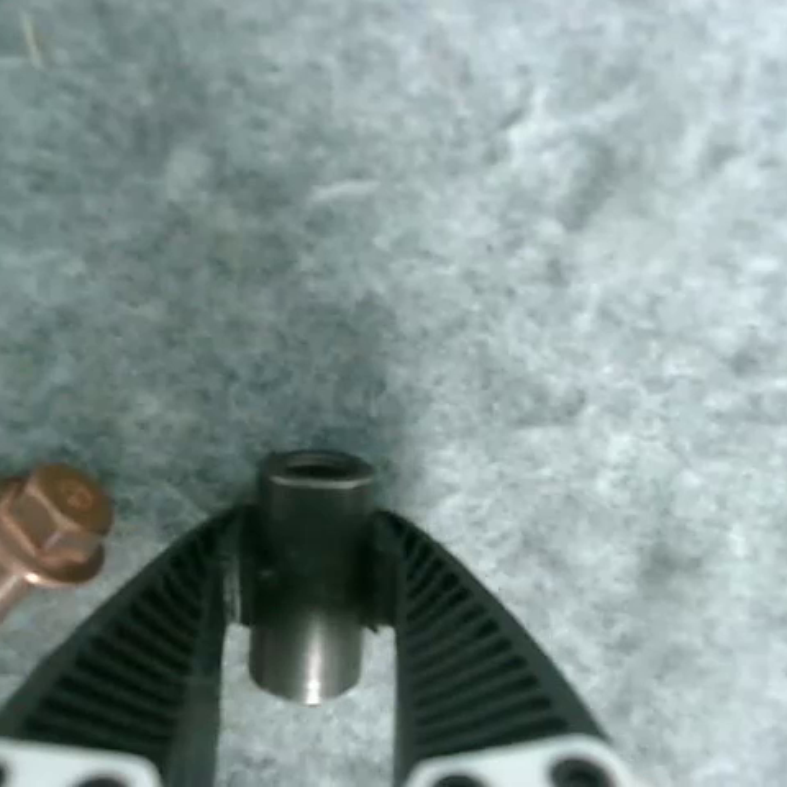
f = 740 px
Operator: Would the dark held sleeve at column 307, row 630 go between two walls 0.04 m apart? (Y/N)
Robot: Y.
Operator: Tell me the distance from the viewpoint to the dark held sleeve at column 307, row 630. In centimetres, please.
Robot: Depth: 10.8 cm.
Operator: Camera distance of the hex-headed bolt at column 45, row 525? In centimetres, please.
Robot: Roughly 10.5 cm from the viewpoint.
